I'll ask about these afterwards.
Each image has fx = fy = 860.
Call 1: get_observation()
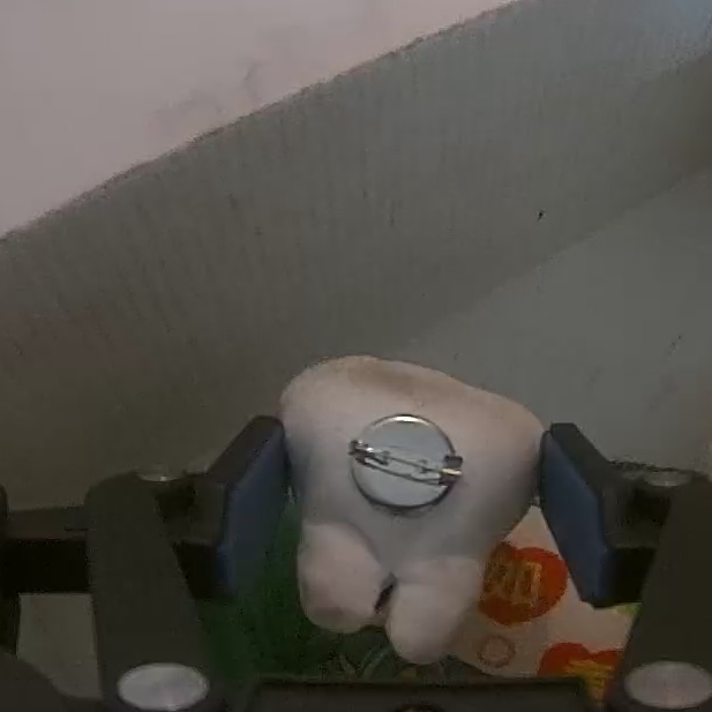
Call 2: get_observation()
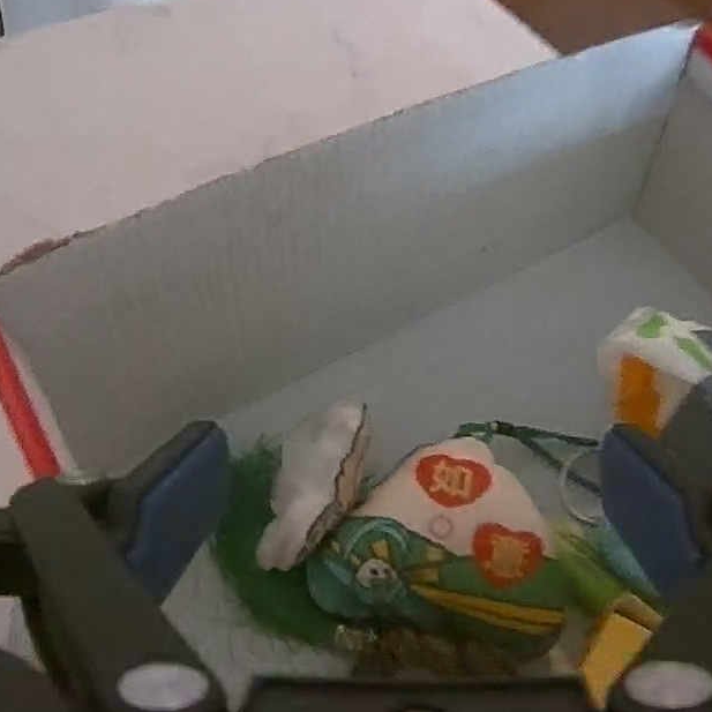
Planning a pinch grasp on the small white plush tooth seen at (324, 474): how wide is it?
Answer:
I'd estimate 27 mm.
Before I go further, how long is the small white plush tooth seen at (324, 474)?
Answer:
That's around 50 mm.
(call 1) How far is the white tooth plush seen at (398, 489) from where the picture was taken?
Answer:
Depth: 140 mm.
